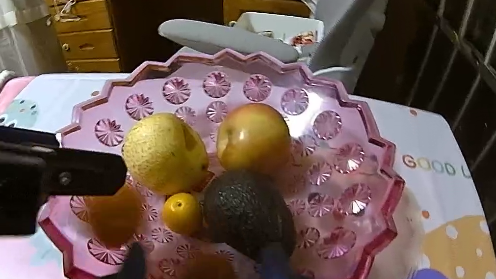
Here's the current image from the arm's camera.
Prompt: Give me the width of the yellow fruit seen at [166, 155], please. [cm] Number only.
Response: 7.0

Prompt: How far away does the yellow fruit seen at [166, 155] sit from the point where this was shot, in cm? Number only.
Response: 22.3

